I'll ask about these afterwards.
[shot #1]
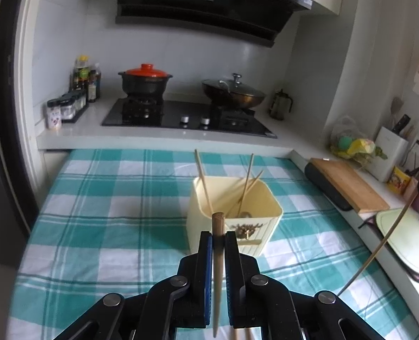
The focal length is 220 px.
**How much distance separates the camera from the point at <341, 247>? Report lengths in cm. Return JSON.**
{"answer_cm": 49.8}

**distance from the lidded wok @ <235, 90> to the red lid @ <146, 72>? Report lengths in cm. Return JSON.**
{"answer_cm": 39.8}

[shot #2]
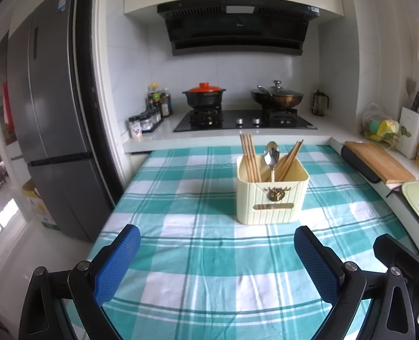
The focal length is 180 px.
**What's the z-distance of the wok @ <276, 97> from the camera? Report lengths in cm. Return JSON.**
{"answer_cm": 87.0}

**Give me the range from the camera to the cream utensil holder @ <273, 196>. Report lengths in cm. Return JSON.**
{"answer_cm": 37.8}

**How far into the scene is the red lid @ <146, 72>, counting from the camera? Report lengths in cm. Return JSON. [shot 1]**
{"answer_cm": 85.2}

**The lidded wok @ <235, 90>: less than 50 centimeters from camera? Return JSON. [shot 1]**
{"answer": false}

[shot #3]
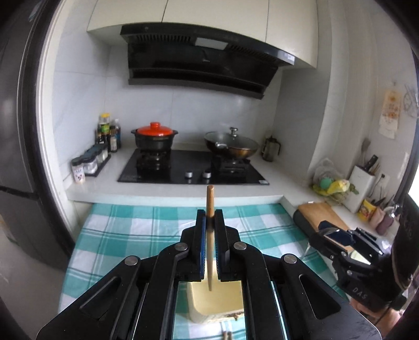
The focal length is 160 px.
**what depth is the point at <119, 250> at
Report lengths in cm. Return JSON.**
{"answer_cm": 41.6}

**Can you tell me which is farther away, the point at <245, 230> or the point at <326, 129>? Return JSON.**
{"answer": "point at <326, 129>"}

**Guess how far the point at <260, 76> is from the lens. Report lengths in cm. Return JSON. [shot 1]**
{"answer_cm": 128.0}

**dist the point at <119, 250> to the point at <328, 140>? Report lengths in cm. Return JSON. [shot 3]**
{"answer_cm": 116.1}

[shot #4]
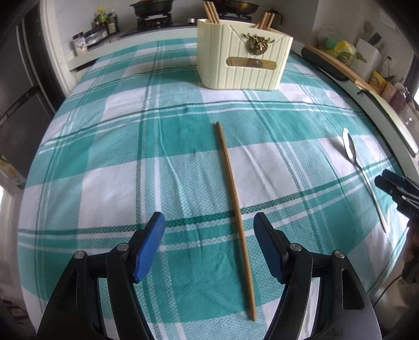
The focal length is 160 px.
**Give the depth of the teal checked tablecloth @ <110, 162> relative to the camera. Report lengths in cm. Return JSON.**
{"answer_cm": 17.7}

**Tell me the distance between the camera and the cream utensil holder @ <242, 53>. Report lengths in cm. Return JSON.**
{"answer_cm": 20.7}

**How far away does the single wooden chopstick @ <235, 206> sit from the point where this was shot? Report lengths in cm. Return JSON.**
{"answer_cm": 15.5}

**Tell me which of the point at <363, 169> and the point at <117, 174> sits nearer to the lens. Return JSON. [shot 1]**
{"answer": "point at <117, 174>"}

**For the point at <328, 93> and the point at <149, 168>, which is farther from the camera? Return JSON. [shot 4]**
{"answer": "point at <328, 93>"}

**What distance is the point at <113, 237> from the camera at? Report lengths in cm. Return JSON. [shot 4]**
{"answer_cm": 13.2}

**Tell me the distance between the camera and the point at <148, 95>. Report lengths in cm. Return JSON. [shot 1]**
{"answer_cm": 90.4}

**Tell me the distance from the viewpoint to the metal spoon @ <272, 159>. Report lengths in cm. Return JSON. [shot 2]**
{"answer_cm": 45.7}

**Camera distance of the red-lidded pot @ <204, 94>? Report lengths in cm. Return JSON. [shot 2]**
{"answer_cm": 94.4}

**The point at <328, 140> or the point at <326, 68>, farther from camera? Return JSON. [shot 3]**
{"answer": "point at <328, 140>"}

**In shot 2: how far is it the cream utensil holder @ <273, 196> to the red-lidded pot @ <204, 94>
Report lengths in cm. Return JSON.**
{"answer_cm": 75.0}

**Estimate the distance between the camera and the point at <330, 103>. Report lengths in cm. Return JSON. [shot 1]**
{"answer_cm": 93.8}

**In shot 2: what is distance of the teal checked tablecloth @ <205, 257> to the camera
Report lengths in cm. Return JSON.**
{"answer_cm": 35.9}

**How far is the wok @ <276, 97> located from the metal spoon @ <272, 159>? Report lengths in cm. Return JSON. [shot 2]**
{"answer_cm": 57.2}

